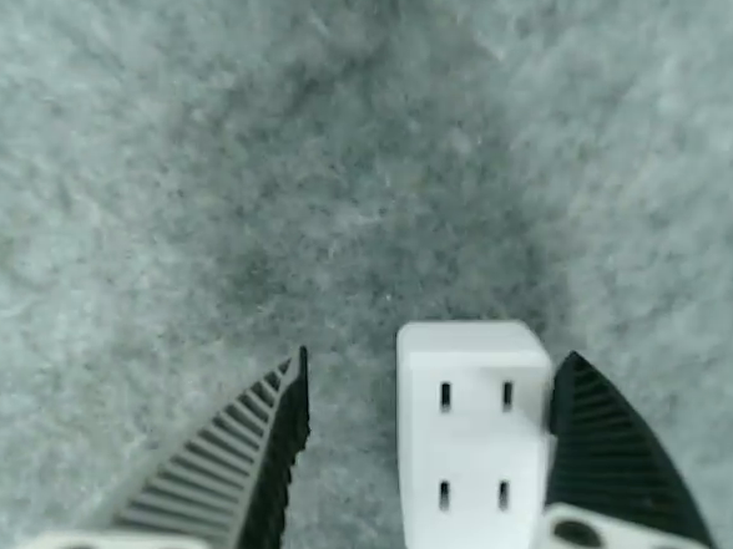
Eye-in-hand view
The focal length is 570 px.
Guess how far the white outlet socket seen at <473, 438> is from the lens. Approximately 11 cm
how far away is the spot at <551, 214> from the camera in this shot Approximately 11 cm
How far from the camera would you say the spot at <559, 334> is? Approximately 12 cm
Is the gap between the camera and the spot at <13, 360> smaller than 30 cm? Yes
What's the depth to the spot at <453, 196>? Approximately 11 cm
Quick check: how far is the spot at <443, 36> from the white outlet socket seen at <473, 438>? Approximately 7 cm
